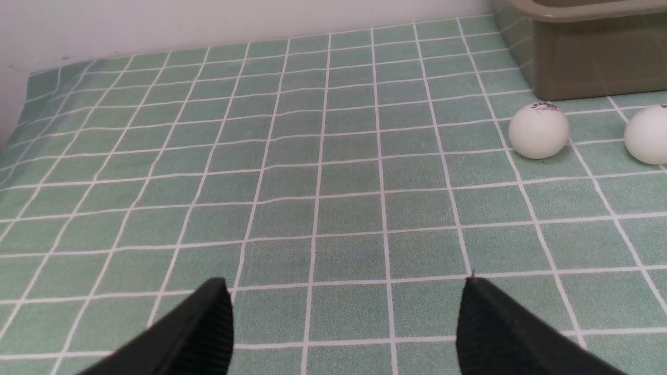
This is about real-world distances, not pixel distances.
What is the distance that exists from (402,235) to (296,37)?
1.100 ft

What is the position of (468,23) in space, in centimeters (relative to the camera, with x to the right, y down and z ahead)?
(14.9, -19.0, 52.6)

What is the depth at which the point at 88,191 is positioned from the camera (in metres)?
0.388

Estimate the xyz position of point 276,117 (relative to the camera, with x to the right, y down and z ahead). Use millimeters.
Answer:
(-54, -70, 435)

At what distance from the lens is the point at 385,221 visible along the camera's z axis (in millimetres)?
322

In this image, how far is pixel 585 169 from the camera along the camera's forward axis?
1.099 ft

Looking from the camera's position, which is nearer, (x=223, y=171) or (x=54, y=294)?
(x=54, y=294)

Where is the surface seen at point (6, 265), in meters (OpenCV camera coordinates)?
(-0.235, 0.051, 0.336)

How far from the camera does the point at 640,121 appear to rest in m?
0.317

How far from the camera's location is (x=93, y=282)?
315 mm

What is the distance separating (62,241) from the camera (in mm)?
347

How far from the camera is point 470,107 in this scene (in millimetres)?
409

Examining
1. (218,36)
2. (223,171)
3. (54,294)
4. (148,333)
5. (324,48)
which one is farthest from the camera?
(218,36)

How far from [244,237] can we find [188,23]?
346 mm

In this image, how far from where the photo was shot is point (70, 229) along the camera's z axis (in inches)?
14.06

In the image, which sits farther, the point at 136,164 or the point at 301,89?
the point at 301,89

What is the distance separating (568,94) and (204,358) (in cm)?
38.4

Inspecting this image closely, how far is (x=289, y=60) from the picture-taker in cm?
51.6

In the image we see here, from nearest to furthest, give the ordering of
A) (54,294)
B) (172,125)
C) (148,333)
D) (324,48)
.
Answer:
(148,333) < (54,294) < (172,125) < (324,48)

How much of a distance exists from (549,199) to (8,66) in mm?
645

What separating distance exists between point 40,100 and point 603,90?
559 mm

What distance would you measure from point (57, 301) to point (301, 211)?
16.9 cm

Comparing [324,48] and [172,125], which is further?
[324,48]
